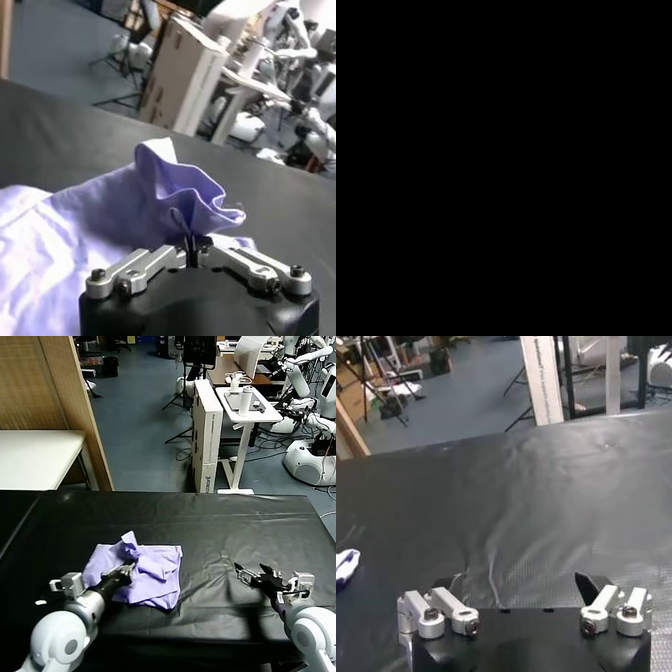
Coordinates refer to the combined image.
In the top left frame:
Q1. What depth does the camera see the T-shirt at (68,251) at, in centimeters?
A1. 27.6

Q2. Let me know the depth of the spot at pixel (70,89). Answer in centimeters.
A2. 258.4

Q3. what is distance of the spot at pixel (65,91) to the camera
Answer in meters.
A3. 2.511

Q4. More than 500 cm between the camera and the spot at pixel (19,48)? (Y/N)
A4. N

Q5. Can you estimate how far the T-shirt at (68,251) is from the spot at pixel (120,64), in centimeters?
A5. 353.0

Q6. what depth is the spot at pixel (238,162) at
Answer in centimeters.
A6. 62.5

